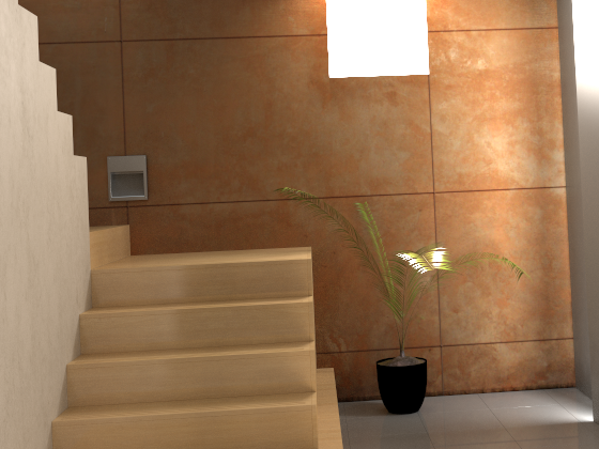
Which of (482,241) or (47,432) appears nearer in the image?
(47,432)

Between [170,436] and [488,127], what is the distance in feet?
9.03

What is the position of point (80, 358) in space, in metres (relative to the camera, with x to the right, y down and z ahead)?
(-0.95, 0.58, 4.33)

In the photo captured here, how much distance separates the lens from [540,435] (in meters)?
4.66

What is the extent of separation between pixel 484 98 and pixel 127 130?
6.95 ft

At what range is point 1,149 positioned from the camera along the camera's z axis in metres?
3.41

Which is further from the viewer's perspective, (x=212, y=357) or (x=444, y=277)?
(x=444, y=277)

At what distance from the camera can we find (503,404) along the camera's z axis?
5.36 metres

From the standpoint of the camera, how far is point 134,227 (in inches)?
223

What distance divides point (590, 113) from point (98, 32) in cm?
287

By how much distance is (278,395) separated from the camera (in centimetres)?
417

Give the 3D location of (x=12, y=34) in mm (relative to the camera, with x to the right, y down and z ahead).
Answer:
(-1048, -699, 3559)

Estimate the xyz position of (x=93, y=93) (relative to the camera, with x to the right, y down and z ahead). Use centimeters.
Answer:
(-120, -77, 564)

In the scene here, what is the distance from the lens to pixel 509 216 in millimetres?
5637

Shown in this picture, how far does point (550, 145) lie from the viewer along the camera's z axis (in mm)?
5616

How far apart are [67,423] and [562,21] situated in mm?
3529

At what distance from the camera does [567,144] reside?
5521 mm

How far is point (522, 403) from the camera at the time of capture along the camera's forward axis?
535cm

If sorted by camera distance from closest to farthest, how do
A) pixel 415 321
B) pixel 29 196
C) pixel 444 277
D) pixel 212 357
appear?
pixel 29 196 → pixel 212 357 → pixel 444 277 → pixel 415 321

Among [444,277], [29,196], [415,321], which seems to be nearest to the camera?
[29,196]

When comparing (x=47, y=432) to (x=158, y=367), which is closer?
(x=47, y=432)

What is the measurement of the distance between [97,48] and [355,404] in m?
2.57

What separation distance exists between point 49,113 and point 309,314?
4.74 ft
